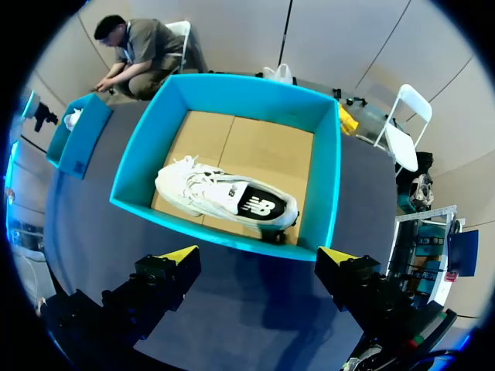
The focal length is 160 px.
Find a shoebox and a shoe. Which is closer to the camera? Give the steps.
Shoebox: pixel (271, 110), depth ≈ 34.7 cm
Shoe: pixel (198, 188), depth ≈ 25.9 cm
Comparison: 25.9 < 34.7
Closer to the camera: shoe
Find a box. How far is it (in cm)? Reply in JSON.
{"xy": [255, 98], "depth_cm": 31.9}
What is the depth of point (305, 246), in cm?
28.7
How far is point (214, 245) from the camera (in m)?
0.330
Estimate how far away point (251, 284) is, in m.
0.314
